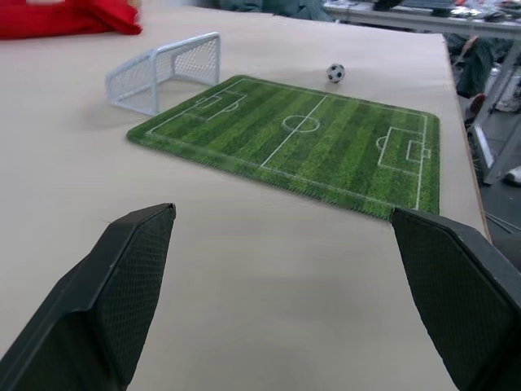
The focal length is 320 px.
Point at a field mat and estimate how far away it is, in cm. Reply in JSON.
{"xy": [301, 134], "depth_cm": 27.2}
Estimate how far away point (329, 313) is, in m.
0.136
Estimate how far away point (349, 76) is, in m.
0.423
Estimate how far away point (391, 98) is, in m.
0.360
